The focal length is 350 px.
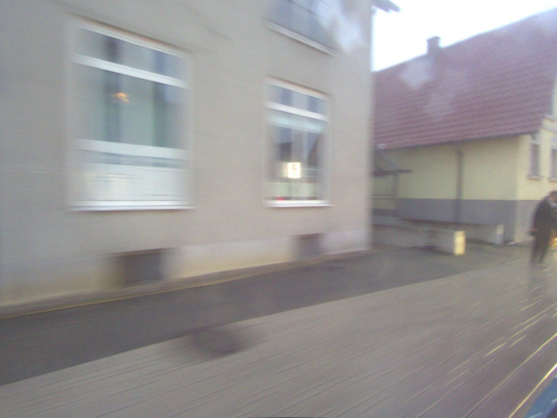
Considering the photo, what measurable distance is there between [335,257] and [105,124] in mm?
5119

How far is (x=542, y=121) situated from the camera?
11.0 meters

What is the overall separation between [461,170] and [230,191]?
10.8 m

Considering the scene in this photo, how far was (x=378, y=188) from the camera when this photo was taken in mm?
16559

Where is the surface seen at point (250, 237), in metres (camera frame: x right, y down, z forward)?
(-0.53, 0.51, 6.57)

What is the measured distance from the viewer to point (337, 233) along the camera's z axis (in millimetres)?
8236

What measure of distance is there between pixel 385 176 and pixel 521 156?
18.5ft

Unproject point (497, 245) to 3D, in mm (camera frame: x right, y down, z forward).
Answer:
(6840, 1095, 10586)

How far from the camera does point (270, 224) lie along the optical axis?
687 cm

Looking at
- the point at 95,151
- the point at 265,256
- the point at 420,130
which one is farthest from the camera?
the point at 420,130

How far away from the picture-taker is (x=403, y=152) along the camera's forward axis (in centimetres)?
1542

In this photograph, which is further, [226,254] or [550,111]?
[550,111]

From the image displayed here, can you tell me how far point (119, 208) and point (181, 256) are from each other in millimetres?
1222

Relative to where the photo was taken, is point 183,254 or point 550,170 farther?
point 550,170

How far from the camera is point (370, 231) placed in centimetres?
1118

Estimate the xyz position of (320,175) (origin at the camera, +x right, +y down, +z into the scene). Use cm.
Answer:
(100, -76, 817)

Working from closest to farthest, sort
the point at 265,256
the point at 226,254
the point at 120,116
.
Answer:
the point at 120,116 < the point at 226,254 < the point at 265,256

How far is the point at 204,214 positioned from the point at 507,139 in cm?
1147

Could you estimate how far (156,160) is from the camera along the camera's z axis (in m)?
5.42

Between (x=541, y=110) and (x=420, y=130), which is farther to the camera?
(x=420, y=130)

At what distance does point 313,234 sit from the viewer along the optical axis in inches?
312

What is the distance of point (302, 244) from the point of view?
7.73 meters

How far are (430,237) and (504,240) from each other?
11.5ft
